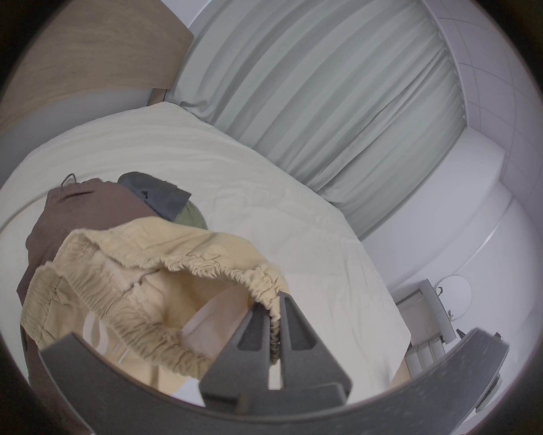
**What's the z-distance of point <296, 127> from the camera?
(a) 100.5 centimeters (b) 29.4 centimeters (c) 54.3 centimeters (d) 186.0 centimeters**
(a)

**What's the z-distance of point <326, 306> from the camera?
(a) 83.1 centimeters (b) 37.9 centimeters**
(b)

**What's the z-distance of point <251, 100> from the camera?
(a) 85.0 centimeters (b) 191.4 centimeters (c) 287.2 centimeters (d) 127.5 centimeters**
(a)

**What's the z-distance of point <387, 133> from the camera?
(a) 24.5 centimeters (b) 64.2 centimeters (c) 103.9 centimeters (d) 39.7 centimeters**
(c)

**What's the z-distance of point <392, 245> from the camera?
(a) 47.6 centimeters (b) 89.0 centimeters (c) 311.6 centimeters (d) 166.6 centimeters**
(d)

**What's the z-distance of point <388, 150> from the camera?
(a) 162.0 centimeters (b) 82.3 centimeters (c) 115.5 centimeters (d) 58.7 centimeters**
(c)

